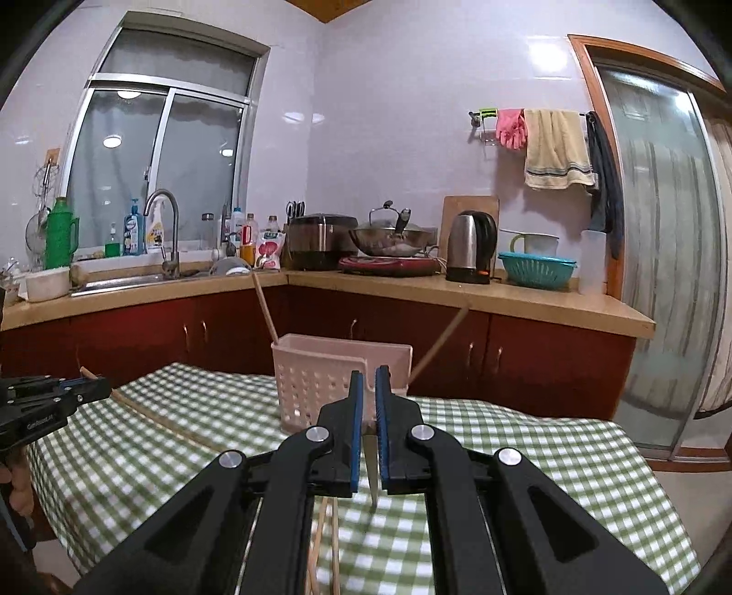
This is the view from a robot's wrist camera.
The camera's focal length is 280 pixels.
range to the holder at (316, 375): 35.4 centimeters
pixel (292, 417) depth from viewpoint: 38.4 centimeters
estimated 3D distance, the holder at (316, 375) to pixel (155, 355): 62.4 centimeters
